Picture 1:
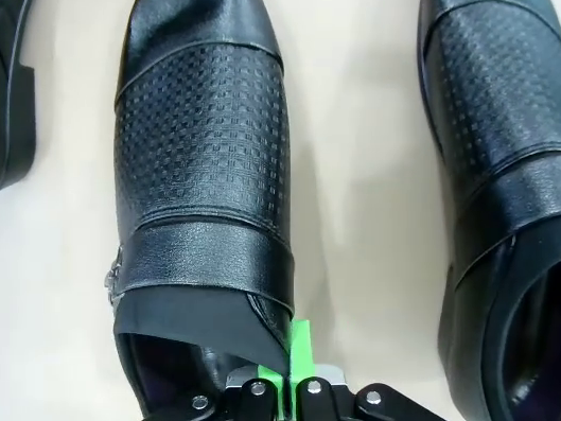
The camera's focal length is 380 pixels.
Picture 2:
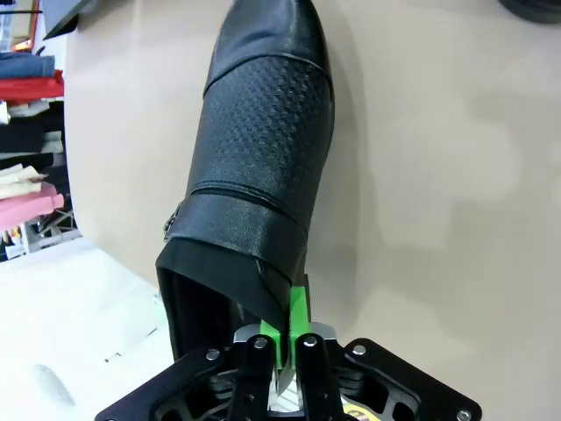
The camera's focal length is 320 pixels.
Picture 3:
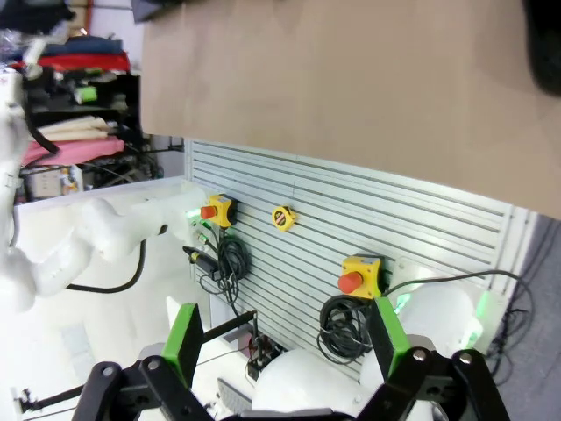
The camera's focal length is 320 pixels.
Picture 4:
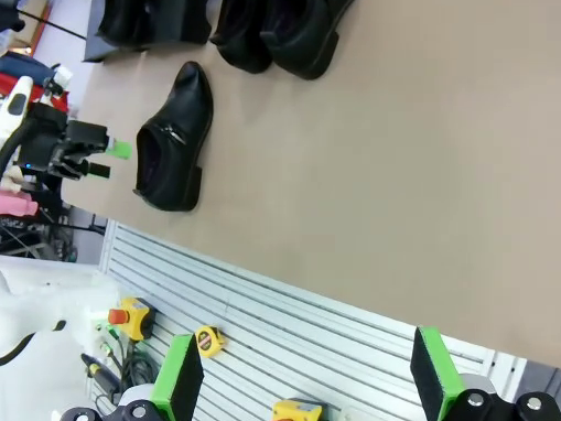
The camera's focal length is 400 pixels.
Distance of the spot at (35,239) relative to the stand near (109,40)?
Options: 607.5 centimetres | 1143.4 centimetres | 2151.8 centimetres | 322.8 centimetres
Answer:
322.8 centimetres
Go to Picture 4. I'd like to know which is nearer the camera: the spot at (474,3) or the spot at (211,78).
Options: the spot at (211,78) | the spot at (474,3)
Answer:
the spot at (474,3)
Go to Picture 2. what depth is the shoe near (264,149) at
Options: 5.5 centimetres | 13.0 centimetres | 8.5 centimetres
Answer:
13.0 centimetres
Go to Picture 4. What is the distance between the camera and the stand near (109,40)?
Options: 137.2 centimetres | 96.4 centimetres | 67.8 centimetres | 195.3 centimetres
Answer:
67.8 centimetres
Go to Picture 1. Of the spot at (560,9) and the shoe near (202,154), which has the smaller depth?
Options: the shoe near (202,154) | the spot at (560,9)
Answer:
the shoe near (202,154)
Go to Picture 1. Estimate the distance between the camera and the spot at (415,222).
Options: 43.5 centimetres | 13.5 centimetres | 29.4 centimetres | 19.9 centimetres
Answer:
19.9 centimetres
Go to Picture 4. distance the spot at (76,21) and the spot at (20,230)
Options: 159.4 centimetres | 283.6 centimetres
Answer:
283.6 centimetres
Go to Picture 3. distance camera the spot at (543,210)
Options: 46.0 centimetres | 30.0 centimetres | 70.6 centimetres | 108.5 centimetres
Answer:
30.0 centimetres
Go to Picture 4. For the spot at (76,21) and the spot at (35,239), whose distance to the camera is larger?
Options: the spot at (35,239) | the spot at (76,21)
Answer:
the spot at (76,21)
